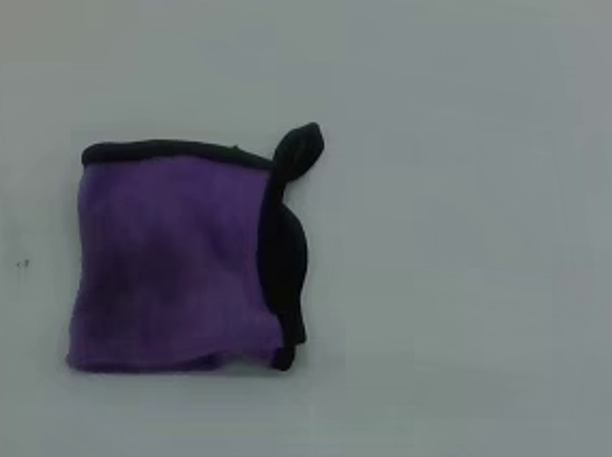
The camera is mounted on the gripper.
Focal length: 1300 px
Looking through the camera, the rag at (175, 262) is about 23 inches away.
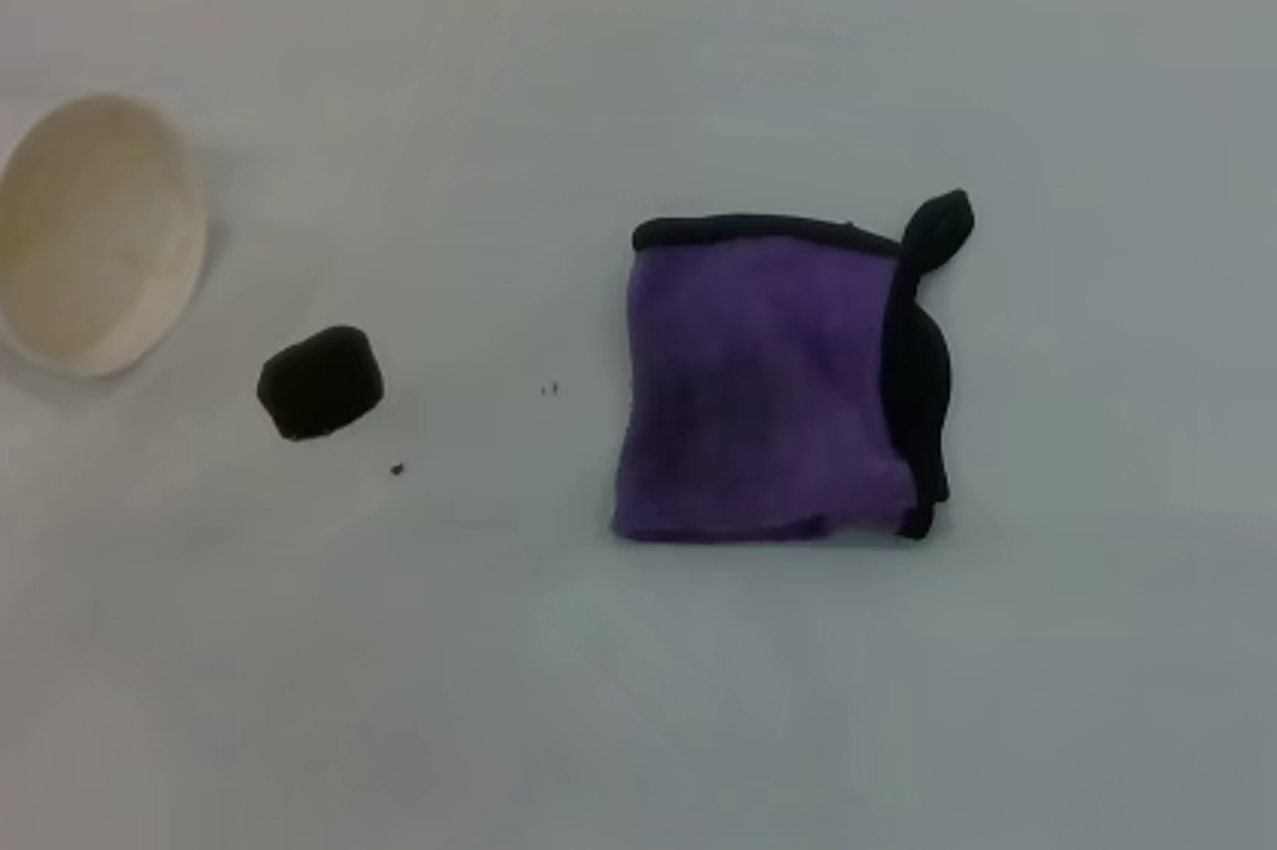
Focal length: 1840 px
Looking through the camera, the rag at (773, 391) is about 23 inches away.
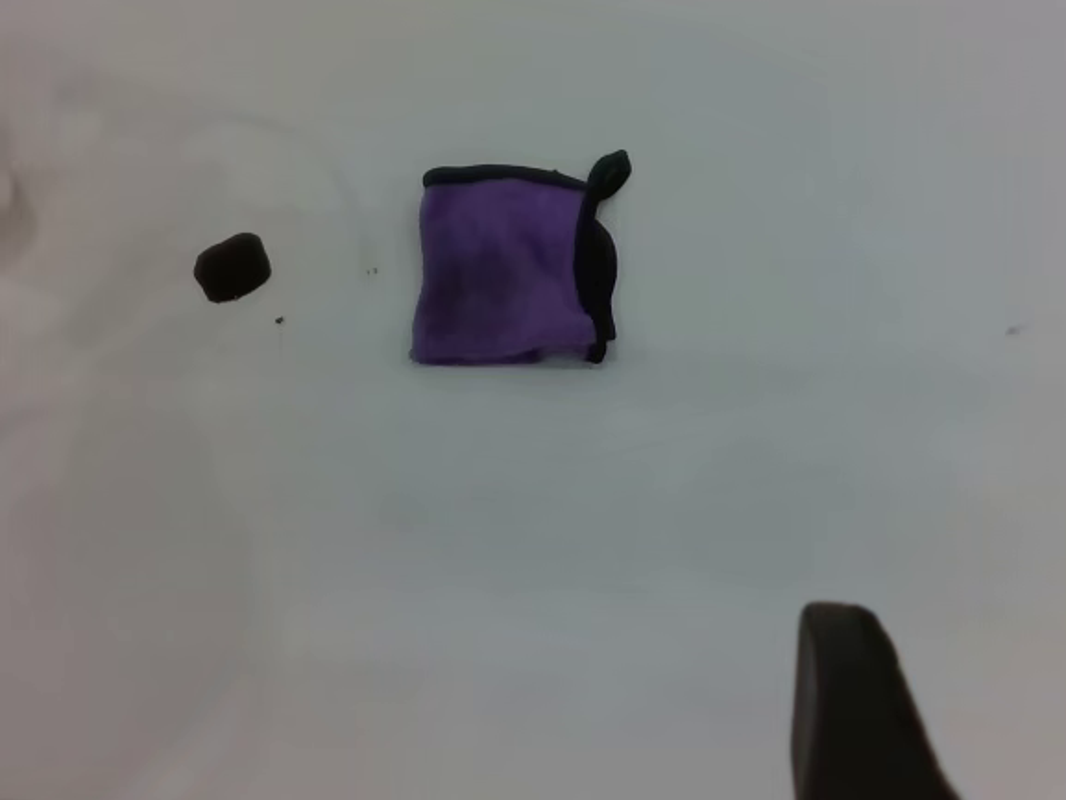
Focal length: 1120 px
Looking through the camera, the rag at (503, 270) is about 23 inches away.
